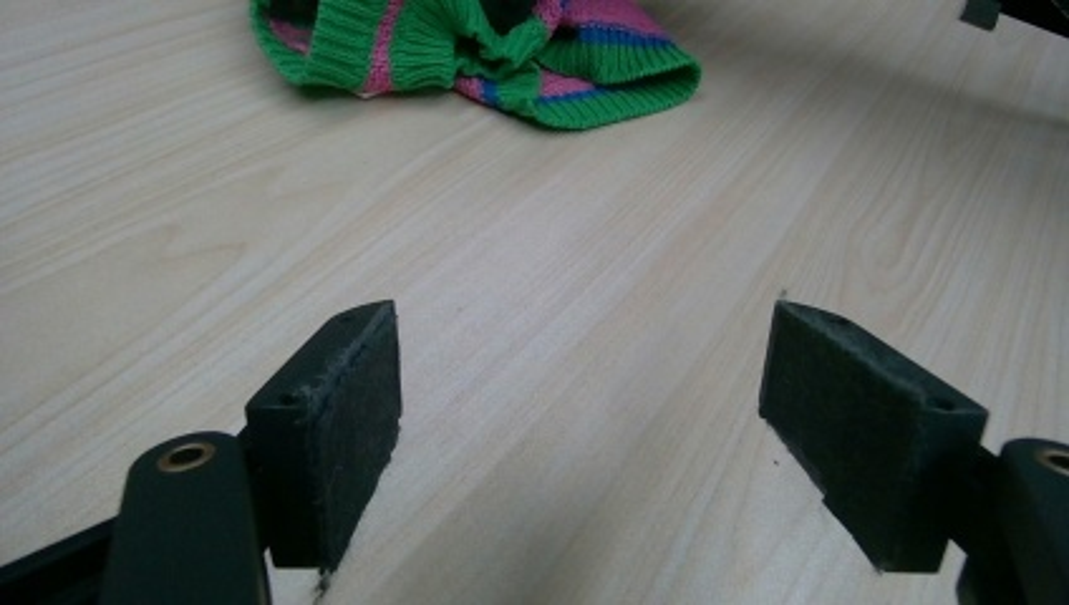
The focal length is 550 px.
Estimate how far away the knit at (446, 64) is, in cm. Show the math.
Real size ~ 18.0 cm
Edges: (273, 64), (697, 64)
Size in the image = 697 - 273 = 424 px
Distance = focal length * real size / size in the image = 550 * 18.0 / 424 = 23.3 cm
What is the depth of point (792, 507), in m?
0.144
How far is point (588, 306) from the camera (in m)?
0.175
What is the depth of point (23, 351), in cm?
14.3
